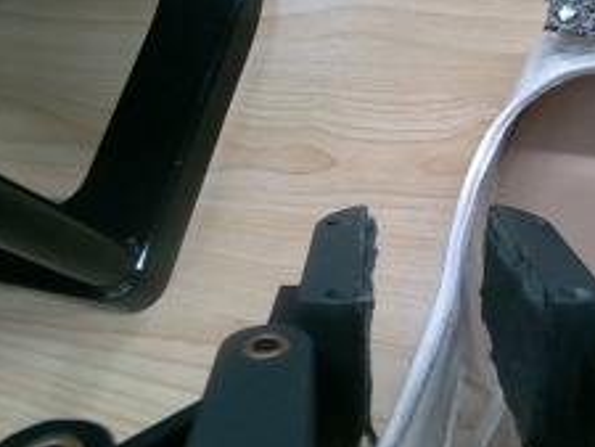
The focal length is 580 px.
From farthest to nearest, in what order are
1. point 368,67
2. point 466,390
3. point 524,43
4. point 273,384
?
point 368,67 > point 524,43 > point 466,390 > point 273,384

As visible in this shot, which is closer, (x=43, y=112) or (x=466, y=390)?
(x=466, y=390)

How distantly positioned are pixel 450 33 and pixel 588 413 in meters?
0.150

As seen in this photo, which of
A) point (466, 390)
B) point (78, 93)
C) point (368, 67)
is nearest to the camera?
point (466, 390)

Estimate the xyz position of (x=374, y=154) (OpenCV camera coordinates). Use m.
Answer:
(0.025, -0.022, 0.183)

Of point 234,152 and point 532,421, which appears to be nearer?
point 532,421

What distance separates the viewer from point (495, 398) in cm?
13.3

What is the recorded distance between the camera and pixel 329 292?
7.9cm

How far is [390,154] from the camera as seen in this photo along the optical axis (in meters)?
0.181

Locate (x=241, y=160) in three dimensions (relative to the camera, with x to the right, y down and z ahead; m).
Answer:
(-0.018, -0.022, 0.204)

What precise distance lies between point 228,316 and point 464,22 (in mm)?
124

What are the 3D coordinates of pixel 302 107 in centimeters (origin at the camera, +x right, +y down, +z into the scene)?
(0.3, -4.1, 20.3)

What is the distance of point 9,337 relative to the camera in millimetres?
216

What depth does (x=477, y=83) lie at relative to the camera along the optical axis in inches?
7.02

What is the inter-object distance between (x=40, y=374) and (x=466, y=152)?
157 millimetres

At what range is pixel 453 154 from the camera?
6.78 inches

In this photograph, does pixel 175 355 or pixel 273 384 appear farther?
pixel 175 355

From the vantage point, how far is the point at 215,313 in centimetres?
18.5

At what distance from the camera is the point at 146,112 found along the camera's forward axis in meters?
0.213

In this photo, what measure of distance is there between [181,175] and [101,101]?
0.068 metres

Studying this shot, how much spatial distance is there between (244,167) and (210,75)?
0.036m

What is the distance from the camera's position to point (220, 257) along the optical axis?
19.3 centimetres

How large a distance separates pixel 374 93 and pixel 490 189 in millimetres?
62
